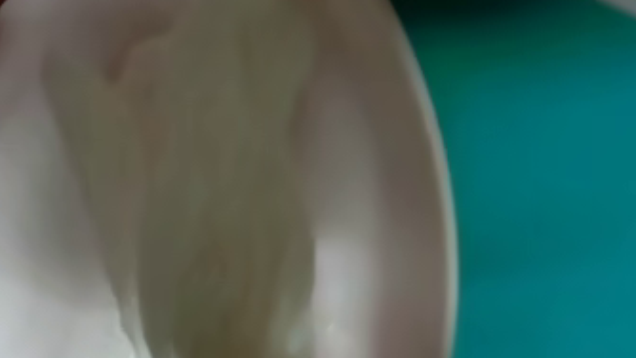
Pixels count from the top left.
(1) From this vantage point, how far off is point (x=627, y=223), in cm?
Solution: ~11.8 centimetres
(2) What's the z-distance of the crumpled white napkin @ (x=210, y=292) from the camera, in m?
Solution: ~0.100 metres
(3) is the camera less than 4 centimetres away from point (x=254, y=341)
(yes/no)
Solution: no
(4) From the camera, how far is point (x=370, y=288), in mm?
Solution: ~111 millimetres
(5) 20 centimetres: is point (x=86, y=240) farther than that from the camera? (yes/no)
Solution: no
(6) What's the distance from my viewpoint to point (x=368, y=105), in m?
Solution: ~0.105 metres
